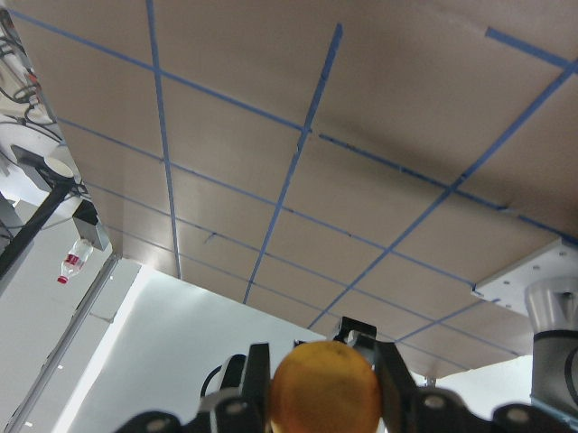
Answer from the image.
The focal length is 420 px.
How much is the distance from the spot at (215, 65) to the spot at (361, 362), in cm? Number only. 52.0
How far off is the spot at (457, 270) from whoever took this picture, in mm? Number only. 834
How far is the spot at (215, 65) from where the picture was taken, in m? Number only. 0.578
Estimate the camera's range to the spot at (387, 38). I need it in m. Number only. 0.465
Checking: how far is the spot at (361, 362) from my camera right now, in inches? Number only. 5.7
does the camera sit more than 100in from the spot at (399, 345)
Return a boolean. false
